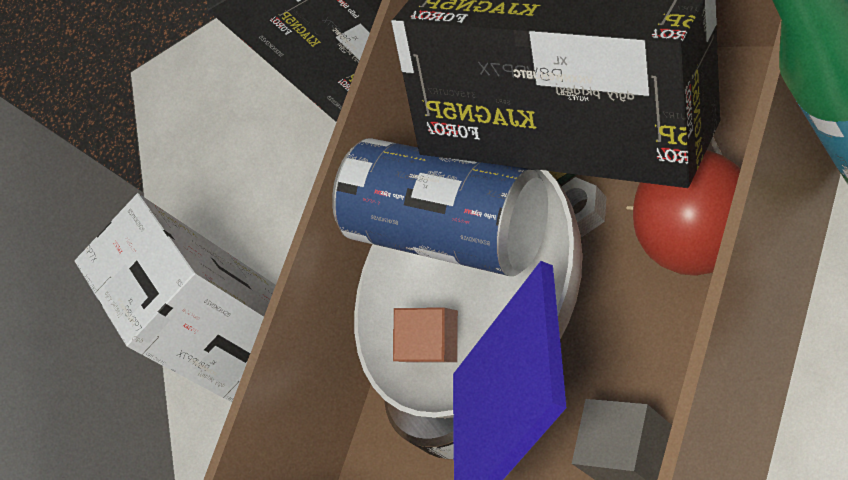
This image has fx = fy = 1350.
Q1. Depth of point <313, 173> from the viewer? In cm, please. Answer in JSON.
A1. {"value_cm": 106.8}

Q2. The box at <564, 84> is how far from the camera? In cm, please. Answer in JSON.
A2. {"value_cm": 75.1}

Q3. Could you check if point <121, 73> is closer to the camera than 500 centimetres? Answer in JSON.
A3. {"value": true}

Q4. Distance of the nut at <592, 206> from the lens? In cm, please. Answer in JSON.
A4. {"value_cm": 88.9}

